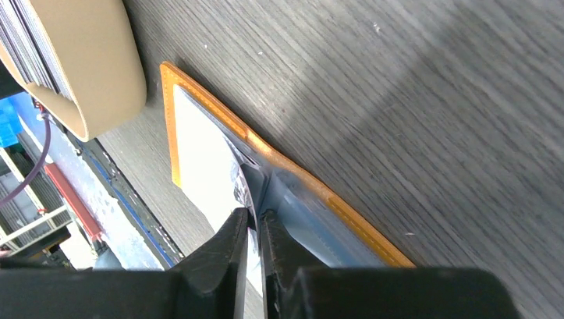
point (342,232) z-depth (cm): 12.8
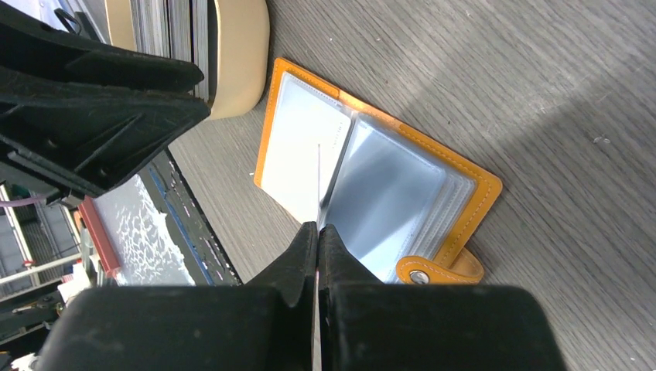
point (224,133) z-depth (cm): 29.9
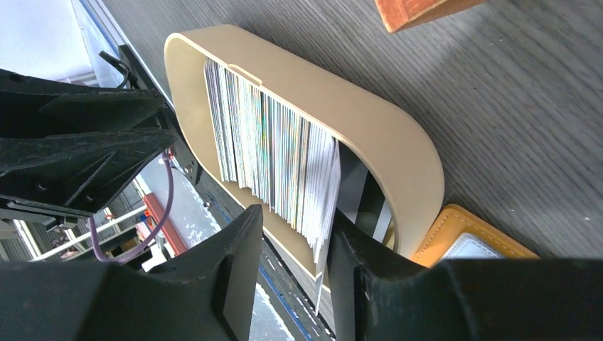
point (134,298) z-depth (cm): 3.9
